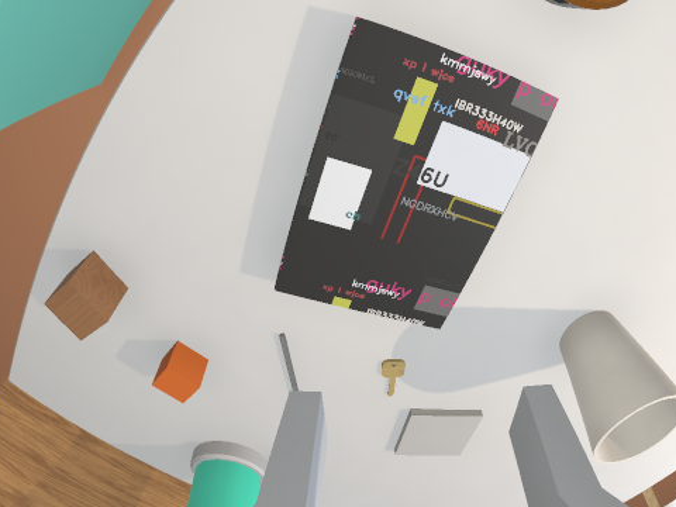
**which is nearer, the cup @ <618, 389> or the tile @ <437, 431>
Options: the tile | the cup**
the cup

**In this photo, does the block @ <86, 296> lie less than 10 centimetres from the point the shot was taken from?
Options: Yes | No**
No

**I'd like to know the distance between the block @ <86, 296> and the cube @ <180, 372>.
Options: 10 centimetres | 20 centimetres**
10 centimetres

